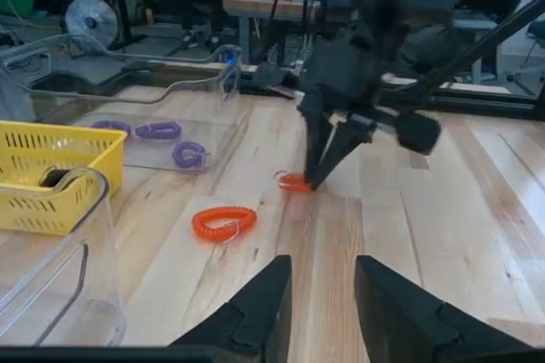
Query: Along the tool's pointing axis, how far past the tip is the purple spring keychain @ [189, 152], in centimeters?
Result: 33.7 cm.
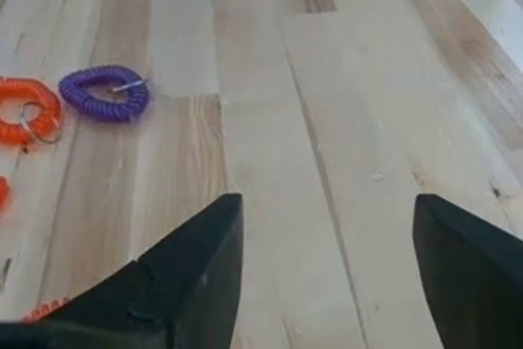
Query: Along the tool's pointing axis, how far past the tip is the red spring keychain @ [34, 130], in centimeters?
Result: 16.0 cm.
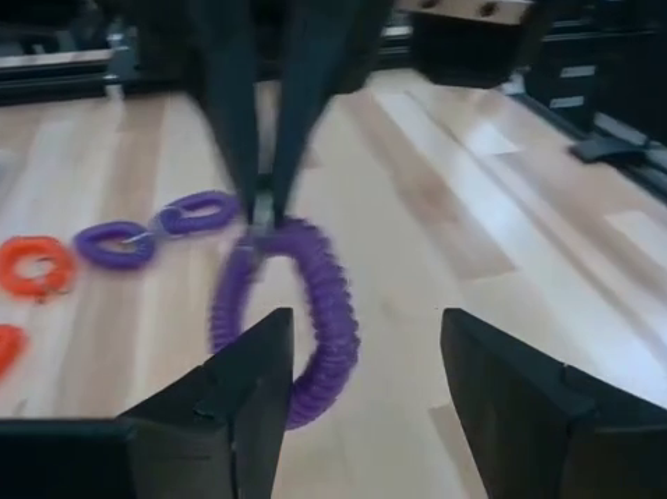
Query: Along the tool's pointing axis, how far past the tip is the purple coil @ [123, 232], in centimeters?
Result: 19.4 cm.
